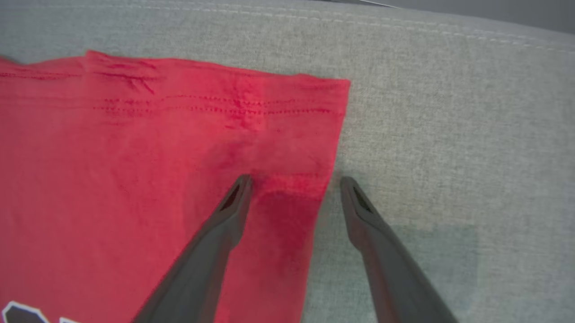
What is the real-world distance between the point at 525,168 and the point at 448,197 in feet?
0.163

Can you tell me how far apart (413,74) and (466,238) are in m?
0.100

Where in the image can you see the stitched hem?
(215, 107)

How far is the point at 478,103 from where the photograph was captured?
12.5 centimetres

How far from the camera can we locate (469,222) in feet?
0.401

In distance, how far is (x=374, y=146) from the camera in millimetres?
126

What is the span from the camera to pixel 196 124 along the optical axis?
0.380 ft

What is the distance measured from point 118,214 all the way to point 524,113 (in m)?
0.238

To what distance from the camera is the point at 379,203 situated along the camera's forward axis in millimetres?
123

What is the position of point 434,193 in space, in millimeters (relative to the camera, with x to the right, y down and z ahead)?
(84, 18, 124)

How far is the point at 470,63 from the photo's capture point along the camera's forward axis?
0.126 meters

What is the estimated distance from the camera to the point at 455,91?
0.413ft

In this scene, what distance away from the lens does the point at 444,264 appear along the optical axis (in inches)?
4.81

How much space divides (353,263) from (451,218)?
62 millimetres

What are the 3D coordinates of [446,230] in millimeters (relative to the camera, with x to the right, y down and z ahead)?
(91, 39, 123)
